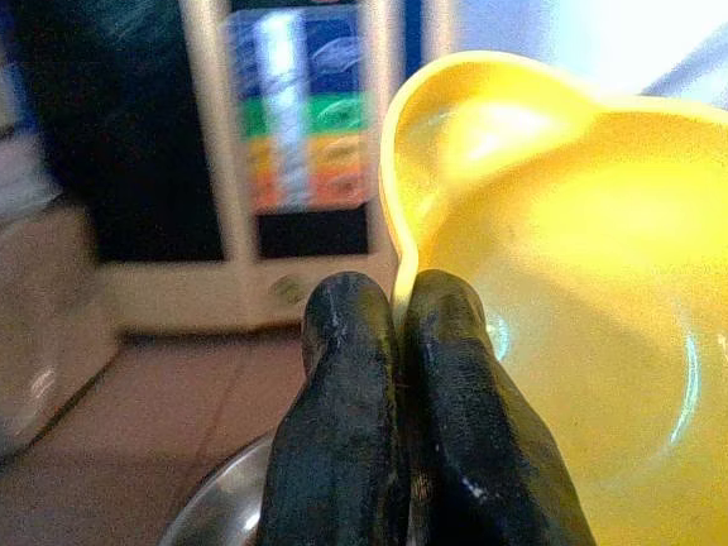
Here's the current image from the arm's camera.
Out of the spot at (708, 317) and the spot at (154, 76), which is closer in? the spot at (708, 317)
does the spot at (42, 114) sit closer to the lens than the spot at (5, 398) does no
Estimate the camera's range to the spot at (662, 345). 5.4 inches
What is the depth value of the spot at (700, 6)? 15.7 inches
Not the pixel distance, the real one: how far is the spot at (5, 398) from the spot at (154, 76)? 6.7 inches
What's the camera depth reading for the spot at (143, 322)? 12.4 inches
